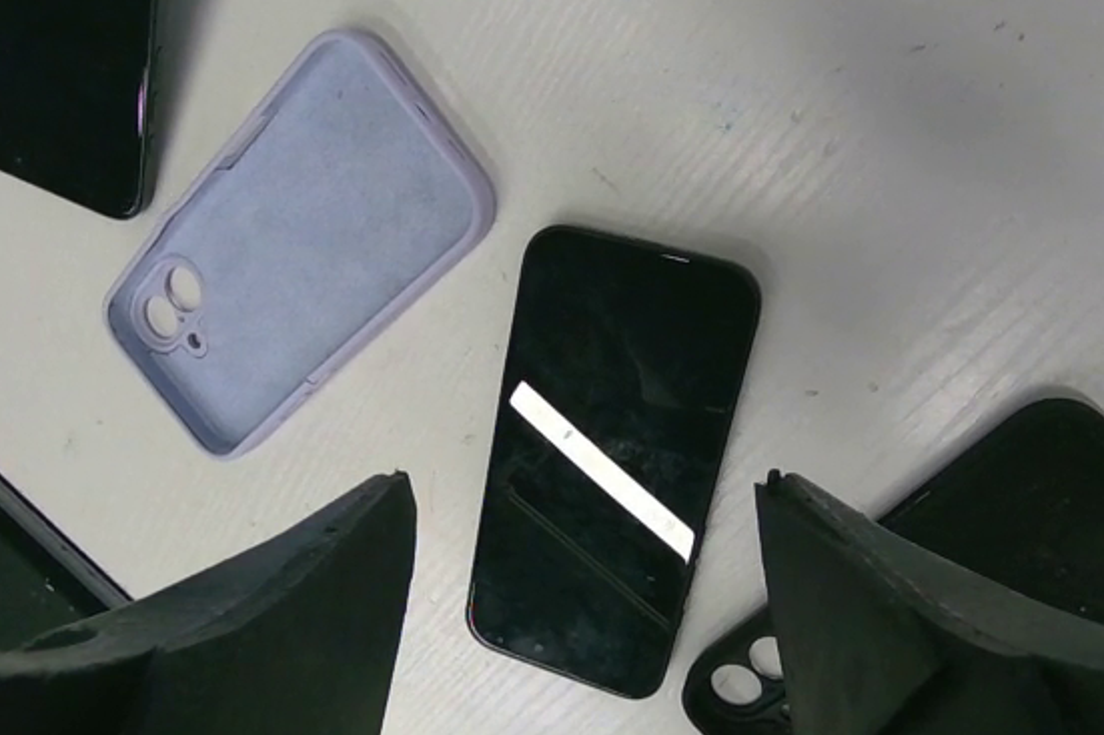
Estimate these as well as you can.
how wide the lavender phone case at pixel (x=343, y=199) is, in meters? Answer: 0.080 meters
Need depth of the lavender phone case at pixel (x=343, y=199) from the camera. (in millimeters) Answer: 249 millimeters
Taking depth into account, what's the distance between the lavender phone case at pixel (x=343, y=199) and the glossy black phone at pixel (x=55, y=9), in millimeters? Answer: 110 millimeters
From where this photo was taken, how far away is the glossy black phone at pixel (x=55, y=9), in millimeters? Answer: 246 millimeters
